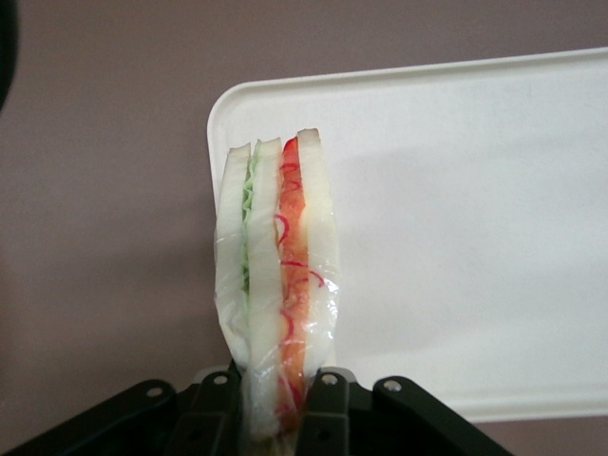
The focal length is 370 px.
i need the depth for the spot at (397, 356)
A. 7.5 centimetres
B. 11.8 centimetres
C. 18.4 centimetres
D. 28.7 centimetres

D. 28.7 centimetres

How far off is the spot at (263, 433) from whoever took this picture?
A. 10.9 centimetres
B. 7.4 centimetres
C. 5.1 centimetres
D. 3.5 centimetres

A. 10.9 centimetres

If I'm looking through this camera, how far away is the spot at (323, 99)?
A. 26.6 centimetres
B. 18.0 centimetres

A. 26.6 centimetres

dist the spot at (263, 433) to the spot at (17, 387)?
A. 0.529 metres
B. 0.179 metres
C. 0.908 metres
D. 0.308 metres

D. 0.308 metres

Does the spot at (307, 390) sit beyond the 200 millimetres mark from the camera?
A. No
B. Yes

A. No

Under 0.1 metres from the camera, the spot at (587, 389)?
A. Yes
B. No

B. No

